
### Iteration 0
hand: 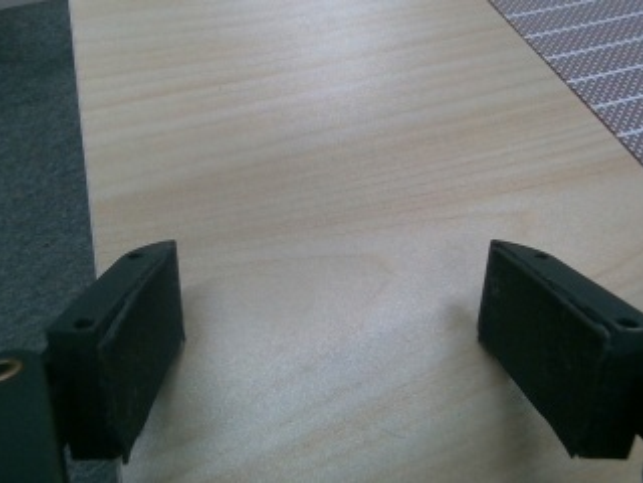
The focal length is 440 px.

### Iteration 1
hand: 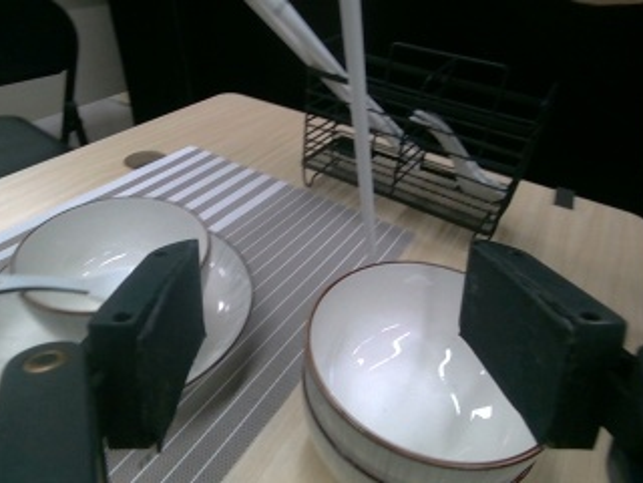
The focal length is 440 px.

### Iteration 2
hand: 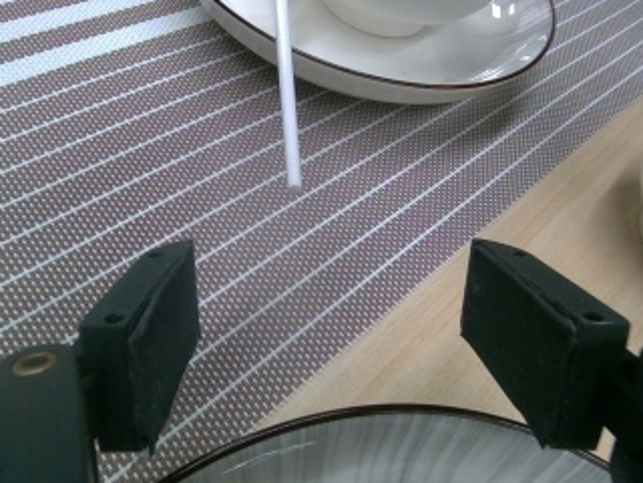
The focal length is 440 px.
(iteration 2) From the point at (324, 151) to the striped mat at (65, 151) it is 10 cm.
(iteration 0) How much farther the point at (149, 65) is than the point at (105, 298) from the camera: 8 cm.
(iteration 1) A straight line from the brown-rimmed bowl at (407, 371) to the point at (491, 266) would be 16 cm long.
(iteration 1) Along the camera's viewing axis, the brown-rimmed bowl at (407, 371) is 24 cm out.
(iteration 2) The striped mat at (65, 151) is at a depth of 15 cm.
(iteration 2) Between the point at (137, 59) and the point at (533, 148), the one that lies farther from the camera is the point at (533, 148).
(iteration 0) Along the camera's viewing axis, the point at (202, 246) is 11 cm out.
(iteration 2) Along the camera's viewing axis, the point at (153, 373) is 7 cm out.
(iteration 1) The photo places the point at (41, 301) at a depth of 22 cm.
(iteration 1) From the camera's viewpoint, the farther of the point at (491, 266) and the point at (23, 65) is the point at (23, 65).
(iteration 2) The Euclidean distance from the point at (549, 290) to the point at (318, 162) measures 11 cm.
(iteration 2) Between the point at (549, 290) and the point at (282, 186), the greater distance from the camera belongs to the point at (282, 186).
